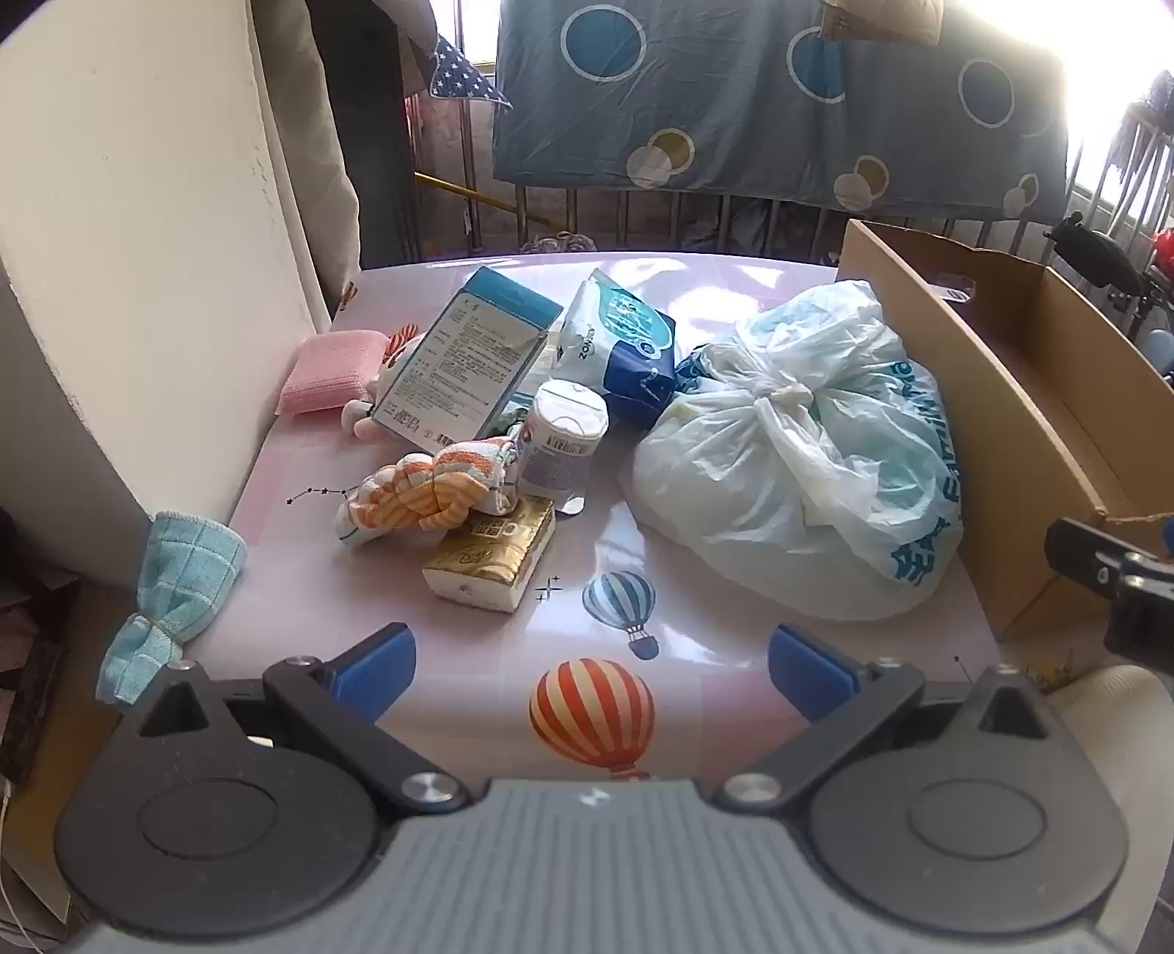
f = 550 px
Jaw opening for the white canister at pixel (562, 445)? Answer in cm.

It's about 4 centimetres across.

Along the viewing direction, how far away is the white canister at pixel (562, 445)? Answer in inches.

12 inches or so.

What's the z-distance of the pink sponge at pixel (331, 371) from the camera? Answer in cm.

41 centimetres, roughly.

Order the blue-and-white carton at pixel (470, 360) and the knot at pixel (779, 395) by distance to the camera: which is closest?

The knot.

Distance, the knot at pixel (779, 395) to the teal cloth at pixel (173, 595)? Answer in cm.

Around 36 centimetres.

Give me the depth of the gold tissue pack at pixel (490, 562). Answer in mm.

Roughly 279 millimetres.

